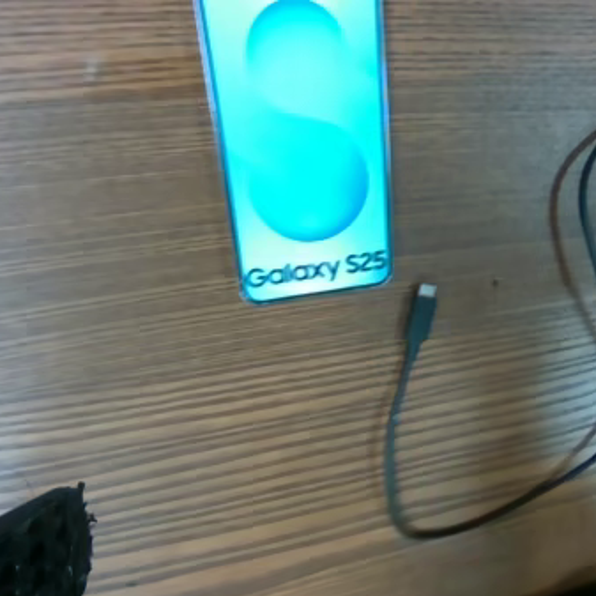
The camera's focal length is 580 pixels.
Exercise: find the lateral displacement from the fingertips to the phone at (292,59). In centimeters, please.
left by 2.9 cm
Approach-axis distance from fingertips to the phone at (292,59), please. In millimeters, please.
173 mm
